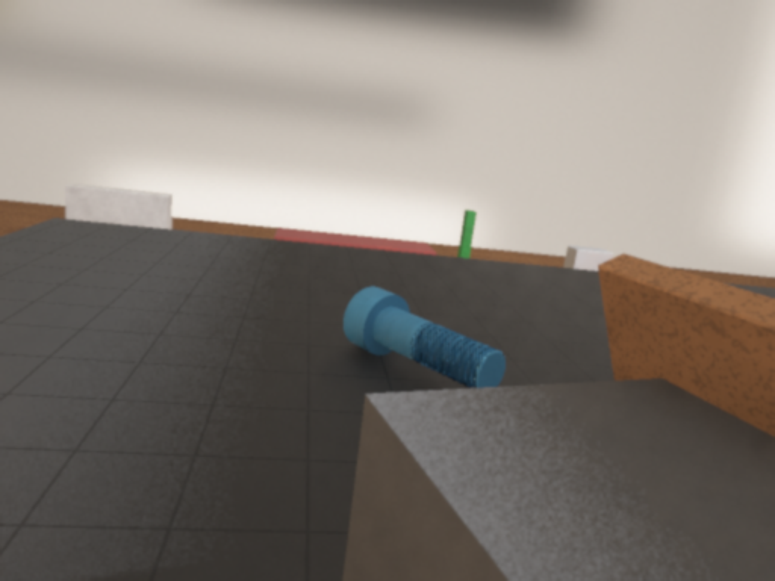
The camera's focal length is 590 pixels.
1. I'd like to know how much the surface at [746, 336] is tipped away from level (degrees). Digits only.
66
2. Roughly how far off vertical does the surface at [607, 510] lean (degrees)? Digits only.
90
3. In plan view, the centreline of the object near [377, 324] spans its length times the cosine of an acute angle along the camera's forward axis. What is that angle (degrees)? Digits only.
44
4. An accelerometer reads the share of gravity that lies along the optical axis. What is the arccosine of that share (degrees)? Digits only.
76
